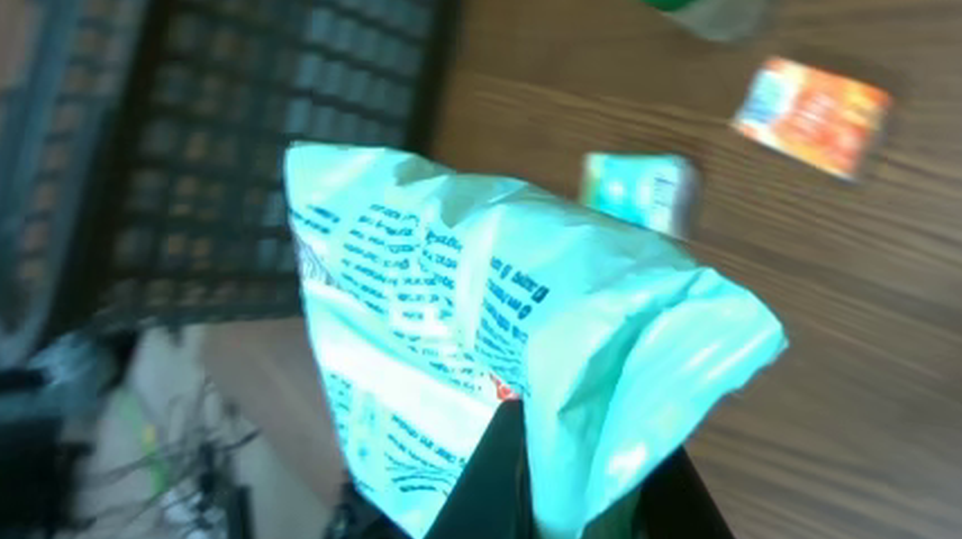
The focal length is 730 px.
Question: What size is the orange box along its longest edge? Roughly is fine.
Answer: 8 cm

Question: What's the minimum gripper opening that fits around the orange box? Roughly is fine.
Answer: 5 cm

